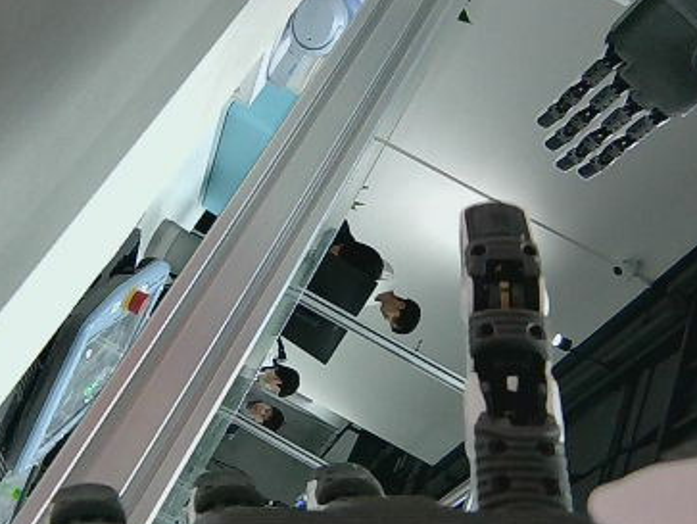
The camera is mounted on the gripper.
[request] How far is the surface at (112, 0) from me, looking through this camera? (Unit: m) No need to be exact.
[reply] Approximately 0.57m
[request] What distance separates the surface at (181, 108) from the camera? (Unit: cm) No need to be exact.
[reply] Approximately 86cm
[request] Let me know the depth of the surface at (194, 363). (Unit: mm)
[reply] Approximately 338mm
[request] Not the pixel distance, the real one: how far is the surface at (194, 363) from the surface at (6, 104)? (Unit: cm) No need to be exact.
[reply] Approximately 25cm
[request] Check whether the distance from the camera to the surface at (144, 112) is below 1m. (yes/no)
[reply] Yes
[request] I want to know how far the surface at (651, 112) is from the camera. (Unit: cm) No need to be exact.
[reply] Approximately 87cm
